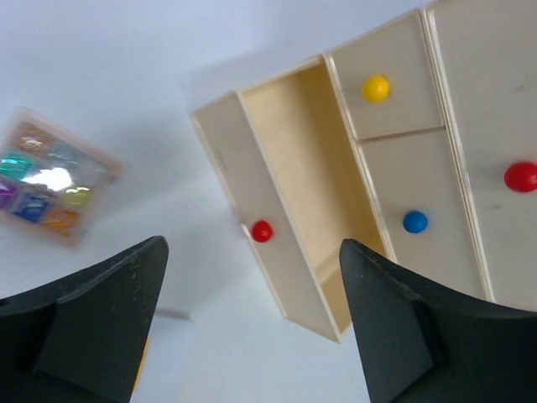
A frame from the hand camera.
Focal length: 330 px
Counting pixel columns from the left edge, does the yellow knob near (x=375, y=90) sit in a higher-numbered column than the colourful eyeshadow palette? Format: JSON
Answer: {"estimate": "yes"}
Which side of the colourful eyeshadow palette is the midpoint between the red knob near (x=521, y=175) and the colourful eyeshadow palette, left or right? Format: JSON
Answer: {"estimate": "right"}
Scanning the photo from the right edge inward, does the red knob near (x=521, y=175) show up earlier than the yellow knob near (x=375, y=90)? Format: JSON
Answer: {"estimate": "yes"}
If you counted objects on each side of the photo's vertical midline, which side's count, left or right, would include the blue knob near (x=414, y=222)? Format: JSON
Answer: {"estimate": "right"}
